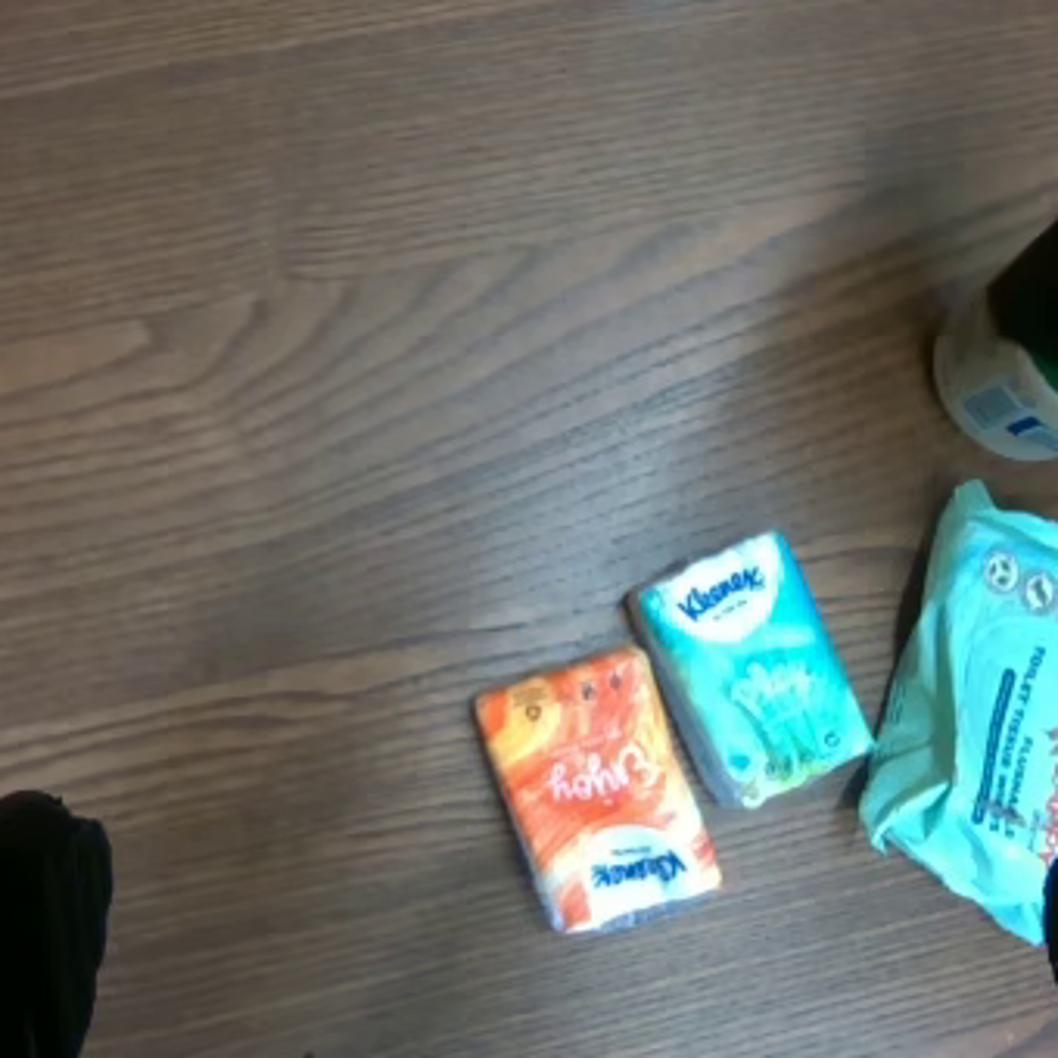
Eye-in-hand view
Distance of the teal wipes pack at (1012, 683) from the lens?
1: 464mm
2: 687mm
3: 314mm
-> 3
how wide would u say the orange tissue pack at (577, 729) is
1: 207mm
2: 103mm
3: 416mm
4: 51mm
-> 4
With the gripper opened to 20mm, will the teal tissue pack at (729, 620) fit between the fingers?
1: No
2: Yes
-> 1
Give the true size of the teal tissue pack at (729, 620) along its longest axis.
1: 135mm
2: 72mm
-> 2
